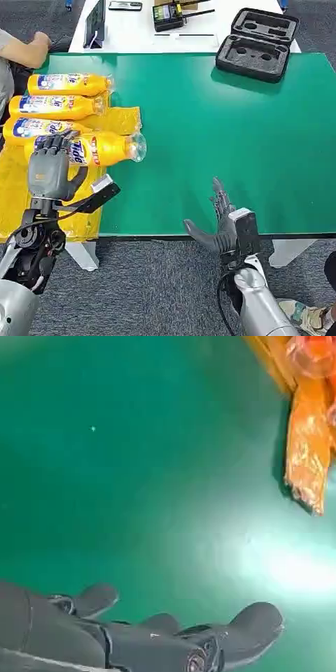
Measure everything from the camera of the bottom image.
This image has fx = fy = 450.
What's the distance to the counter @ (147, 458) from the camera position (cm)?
30.5

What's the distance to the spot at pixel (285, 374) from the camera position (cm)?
49.2

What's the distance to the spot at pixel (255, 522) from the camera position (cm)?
43.6

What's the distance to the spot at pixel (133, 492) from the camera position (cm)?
29.4

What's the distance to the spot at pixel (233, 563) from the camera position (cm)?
39.9

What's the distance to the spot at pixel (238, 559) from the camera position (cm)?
40.6

